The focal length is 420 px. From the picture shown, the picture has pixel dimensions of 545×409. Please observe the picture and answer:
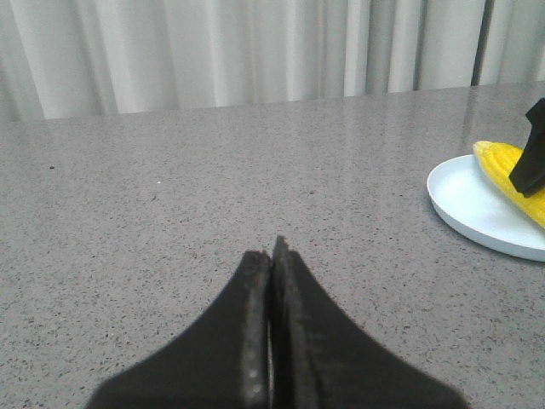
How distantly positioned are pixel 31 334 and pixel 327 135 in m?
0.442

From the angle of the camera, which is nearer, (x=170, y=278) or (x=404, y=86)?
(x=170, y=278)

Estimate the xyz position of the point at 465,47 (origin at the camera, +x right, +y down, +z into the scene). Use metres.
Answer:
(0.346, -0.249, 0.759)

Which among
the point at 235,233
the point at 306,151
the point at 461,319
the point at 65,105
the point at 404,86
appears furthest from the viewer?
the point at 404,86

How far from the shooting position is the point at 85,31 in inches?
27.51

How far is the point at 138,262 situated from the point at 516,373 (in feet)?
0.992

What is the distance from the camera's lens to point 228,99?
2.480ft

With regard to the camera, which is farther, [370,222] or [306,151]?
[306,151]

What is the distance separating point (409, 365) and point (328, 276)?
0.948 feet

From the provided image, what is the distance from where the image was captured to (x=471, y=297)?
323 mm

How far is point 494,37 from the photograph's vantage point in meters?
0.761

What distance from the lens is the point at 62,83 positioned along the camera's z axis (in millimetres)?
719

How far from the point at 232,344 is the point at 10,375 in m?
0.287

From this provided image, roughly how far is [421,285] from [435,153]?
25.9cm

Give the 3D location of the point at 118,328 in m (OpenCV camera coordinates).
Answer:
(-0.115, 0.106, 0.313)

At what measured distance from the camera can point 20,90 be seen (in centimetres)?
73.5

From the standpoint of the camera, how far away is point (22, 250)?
1.322ft

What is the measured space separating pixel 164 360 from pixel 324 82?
75.7 centimetres

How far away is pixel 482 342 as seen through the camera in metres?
0.288

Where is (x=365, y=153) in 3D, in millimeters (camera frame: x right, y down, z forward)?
(123, -42, 554)

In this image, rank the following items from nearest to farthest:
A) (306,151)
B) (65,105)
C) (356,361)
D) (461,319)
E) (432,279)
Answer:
(356,361), (461,319), (432,279), (306,151), (65,105)

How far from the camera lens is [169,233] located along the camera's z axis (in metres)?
0.416

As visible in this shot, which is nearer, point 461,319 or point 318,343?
point 318,343
